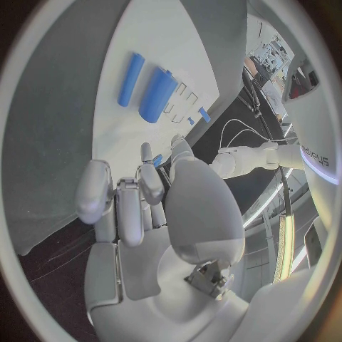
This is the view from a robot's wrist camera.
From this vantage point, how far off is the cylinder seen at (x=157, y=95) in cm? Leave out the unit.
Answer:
10.6
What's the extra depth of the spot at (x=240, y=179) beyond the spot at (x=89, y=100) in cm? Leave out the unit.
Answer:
74.9
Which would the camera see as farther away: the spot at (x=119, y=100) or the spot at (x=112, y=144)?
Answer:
spot at (x=112, y=144)
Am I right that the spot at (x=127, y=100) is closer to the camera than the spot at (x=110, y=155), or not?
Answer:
yep
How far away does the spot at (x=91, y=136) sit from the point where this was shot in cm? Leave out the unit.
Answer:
11.0
